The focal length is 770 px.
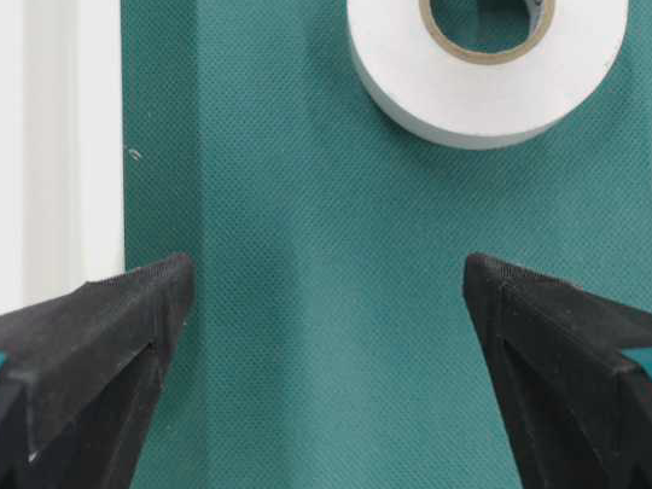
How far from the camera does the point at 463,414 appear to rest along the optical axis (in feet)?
0.719

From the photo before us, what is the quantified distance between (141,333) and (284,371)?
0.296ft

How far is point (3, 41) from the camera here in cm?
22.5

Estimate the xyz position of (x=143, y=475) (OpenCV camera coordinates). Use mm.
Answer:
(-52, 66, 219)

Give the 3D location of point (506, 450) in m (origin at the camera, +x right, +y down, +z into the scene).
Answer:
(0.051, 0.058, 0.218)

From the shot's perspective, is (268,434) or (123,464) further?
(268,434)

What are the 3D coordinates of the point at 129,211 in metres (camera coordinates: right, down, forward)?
(-0.058, -0.010, 0.225)

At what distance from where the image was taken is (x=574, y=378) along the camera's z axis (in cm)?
11.0

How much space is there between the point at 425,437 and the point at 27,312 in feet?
0.431

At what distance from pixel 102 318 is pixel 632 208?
16.3 cm

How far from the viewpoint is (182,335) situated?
22.1 centimetres

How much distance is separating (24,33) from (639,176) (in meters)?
0.185

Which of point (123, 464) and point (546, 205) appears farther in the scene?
point (546, 205)

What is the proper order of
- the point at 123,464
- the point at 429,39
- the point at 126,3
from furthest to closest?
the point at 126,3 > the point at 429,39 > the point at 123,464

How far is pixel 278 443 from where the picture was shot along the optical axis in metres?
0.219

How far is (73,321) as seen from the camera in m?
0.115

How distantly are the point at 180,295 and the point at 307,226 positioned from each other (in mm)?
71

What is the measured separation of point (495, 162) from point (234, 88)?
7.9cm

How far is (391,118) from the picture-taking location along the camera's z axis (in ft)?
0.743

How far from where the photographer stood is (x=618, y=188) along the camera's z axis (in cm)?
22.4

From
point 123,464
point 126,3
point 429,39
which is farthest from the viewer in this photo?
point 126,3

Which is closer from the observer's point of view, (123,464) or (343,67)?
(123,464)

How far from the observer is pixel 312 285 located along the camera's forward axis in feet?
0.730
